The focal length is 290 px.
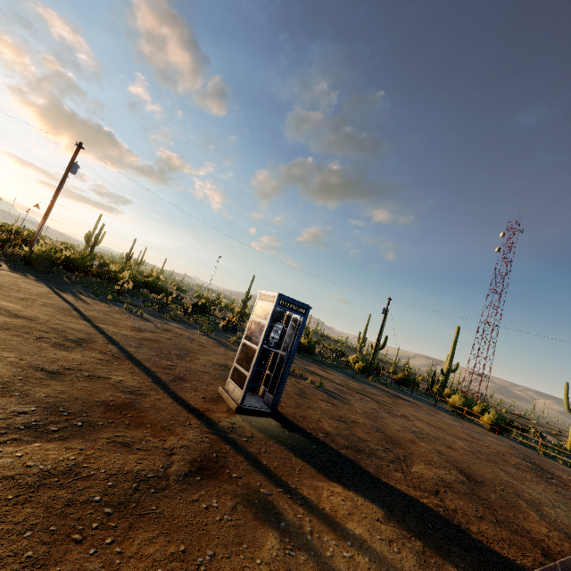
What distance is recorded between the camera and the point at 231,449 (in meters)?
4.45

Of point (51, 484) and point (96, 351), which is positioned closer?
point (51, 484)

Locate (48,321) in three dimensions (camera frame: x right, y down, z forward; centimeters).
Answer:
(-627, 96, 755)

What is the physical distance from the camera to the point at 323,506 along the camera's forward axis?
3777 millimetres

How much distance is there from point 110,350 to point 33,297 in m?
4.92

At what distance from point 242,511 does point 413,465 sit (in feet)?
17.5

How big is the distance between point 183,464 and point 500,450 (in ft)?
50.1

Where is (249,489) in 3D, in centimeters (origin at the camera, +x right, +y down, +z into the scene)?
(-46, 259, 362)

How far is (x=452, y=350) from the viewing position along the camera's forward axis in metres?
35.7

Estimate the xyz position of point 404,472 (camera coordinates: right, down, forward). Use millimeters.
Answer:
(2547, 3997, 6105)

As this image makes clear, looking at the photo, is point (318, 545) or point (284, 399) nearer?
point (318, 545)

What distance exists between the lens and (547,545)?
5.02 m

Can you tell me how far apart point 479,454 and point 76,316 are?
48.5ft

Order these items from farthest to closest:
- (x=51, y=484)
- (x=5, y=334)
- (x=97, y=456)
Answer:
(x=5, y=334) > (x=97, y=456) > (x=51, y=484)

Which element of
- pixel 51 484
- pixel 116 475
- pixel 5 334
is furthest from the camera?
pixel 5 334

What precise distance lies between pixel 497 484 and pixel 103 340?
11.1 meters

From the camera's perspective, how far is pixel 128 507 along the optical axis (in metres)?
2.70

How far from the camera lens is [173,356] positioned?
888cm

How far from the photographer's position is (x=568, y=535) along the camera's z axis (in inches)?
234

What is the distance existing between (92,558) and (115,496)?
68cm

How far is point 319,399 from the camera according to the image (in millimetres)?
10391

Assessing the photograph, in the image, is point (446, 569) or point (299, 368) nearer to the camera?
point (446, 569)

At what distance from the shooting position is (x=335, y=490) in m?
4.30
